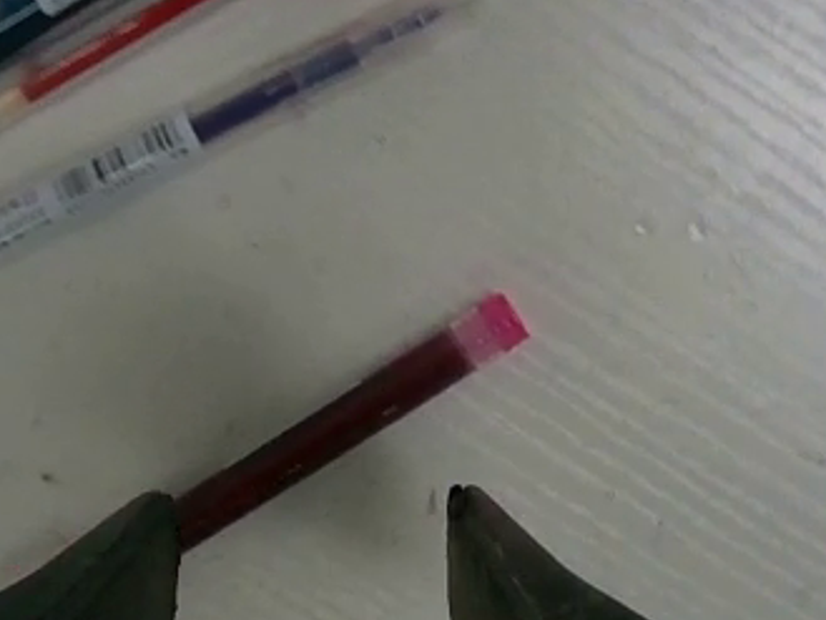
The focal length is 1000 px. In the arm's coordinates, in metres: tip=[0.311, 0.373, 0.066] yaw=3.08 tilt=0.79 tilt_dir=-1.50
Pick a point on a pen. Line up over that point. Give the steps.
Pen: at (154, 149)
Where the gripper would land: (340, 472)
Offset right in the image ≈ -0.030 m
Offset up in the image ≈ 0.057 m
Image right, in the arm's axes = (cos(yaw), sin(yaw)) = (cos(3.08), sin(3.08)) = (-0.998, 0.062)
Image up, in the arm's axes = (-sin(yaw), cos(yaw)) = (-0.062, -0.998)
Move = offset right × image right + offset up × image up = -0.030 × (-0.998, 0.062) + 0.057 × (-0.062, -0.998) = (0.026, -0.059) m
New position = tip + move = (0.311, 0.373) + (0.026, -0.059) = (0.337, 0.314) m
Length of the move = √(0.026² + (-0.059)²) = 0.064 m
Lined up to begin with (within 0.02 m)? 0.064 ≥ 0.02, so no
